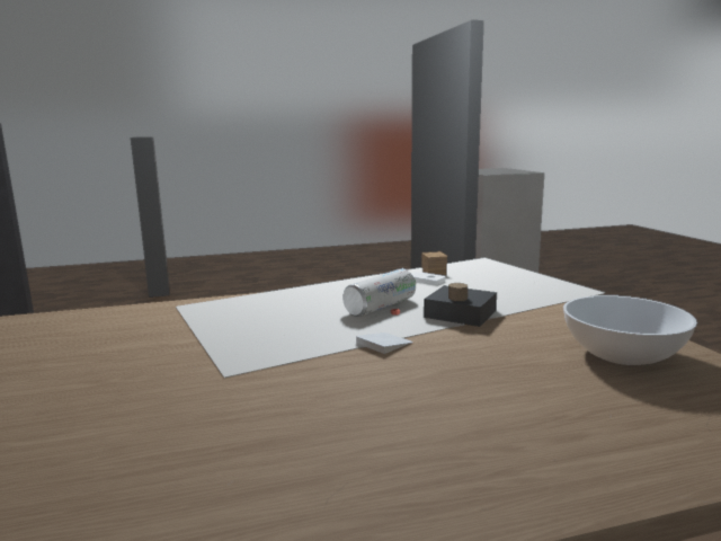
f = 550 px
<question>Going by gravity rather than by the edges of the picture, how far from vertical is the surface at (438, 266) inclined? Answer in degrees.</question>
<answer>0°</answer>
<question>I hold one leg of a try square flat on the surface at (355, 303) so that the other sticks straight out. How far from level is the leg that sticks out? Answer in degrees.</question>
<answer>0°</answer>
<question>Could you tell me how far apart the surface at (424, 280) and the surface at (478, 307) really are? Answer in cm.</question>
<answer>24.6 centimeters</answer>
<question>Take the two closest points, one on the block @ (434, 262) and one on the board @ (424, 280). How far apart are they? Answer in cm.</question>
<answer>1.2 centimeters</answer>
